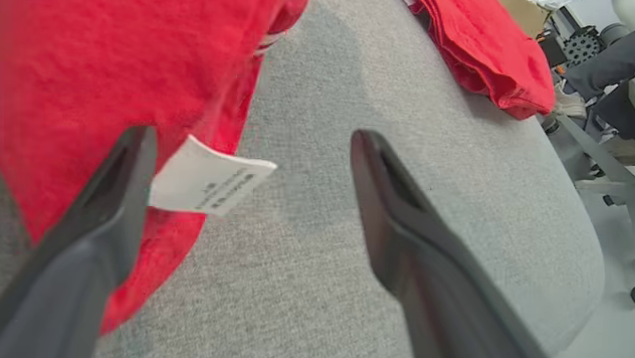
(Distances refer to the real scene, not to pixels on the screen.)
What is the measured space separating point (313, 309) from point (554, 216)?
0.335 metres

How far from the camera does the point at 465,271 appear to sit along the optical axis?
3.18 inches

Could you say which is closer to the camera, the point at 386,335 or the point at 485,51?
the point at 386,335

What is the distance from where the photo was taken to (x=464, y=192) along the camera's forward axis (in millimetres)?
346

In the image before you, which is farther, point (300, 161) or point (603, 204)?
point (603, 204)

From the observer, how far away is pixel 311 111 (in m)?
0.248

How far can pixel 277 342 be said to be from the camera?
0.614 ft

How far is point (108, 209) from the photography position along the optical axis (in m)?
0.081

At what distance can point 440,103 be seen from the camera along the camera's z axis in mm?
372

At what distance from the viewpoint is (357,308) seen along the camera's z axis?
0.226 m

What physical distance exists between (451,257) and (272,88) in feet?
0.535

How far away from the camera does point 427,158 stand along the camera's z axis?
0.321 meters

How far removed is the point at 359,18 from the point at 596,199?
1753mm

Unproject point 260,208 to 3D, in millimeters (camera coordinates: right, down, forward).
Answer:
(-23, 12, 199)

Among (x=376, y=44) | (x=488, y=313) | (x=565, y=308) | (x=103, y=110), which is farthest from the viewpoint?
(x=565, y=308)

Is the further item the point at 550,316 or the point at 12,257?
the point at 550,316

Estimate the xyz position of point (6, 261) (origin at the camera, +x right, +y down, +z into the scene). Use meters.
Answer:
(-0.083, 0.023, 0.123)

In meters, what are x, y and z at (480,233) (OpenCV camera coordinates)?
(0.103, 0.034, 0.344)

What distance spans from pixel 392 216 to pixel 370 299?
151 millimetres

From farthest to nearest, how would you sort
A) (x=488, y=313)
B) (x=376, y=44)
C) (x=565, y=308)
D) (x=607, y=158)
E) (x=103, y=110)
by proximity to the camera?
1. (x=607, y=158)
2. (x=565, y=308)
3. (x=376, y=44)
4. (x=103, y=110)
5. (x=488, y=313)

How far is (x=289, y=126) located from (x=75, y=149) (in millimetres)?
123

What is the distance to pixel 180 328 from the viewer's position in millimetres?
157

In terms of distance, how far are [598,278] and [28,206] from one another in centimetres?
52.2
